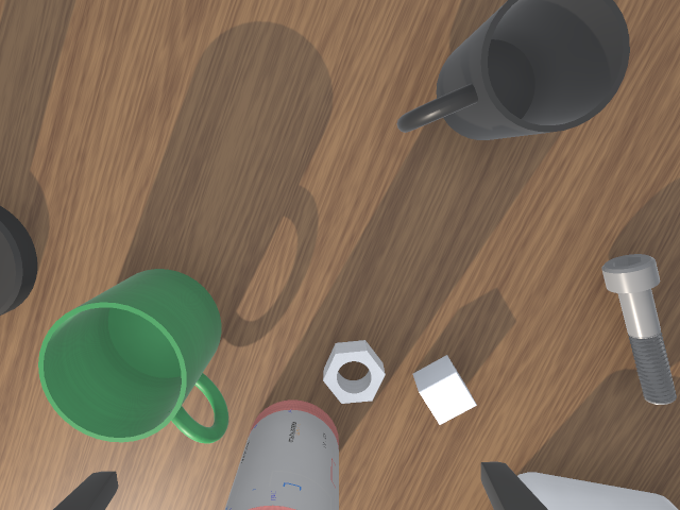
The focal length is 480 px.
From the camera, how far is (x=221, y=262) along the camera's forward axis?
1.133 ft

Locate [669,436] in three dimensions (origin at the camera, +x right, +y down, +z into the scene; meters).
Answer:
(0.249, 0.137, 0.373)

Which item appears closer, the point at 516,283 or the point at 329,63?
the point at 329,63

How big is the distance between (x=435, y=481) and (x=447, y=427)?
0.048 metres

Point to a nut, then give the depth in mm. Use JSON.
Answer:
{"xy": [354, 387], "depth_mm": 353}

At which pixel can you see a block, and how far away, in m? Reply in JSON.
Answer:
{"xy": [443, 390], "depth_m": 0.333}

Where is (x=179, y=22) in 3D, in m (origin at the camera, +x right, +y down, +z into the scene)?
(-0.107, -0.154, 0.313)

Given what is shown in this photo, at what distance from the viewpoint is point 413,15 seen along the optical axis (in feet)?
1.028

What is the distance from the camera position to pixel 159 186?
0.334 m

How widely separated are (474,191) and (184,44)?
8.68 inches

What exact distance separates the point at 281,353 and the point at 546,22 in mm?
271

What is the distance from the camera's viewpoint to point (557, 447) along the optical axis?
37.5 cm

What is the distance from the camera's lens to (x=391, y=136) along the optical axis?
1.077 ft

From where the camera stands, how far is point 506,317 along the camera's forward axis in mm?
354

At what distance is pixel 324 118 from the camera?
1.069 feet

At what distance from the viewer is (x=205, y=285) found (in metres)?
0.349

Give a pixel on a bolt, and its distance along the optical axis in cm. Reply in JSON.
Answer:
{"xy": [642, 322], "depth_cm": 32.9}

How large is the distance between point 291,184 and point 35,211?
0.614 ft

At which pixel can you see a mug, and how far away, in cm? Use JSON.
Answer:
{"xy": [530, 70], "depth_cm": 31.7}
